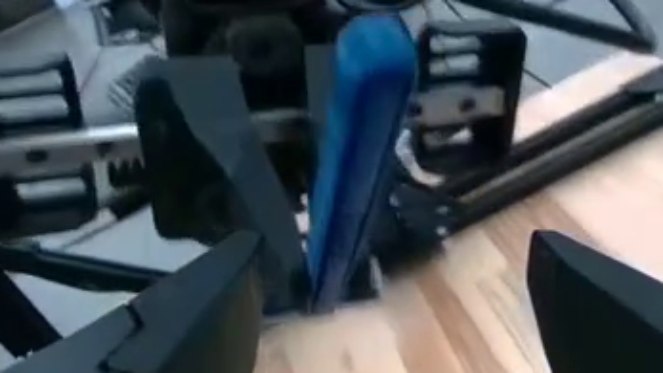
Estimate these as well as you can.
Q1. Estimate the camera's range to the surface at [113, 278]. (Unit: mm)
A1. 613 millimetres

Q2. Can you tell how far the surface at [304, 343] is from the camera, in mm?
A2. 641 millimetres

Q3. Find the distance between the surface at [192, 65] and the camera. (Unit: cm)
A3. 17.7 centimetres

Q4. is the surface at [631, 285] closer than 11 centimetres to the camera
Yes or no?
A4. Yes

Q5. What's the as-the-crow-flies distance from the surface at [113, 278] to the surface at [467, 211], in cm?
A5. 36.9 centimetres

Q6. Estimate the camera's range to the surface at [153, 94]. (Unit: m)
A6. 0.176 metres

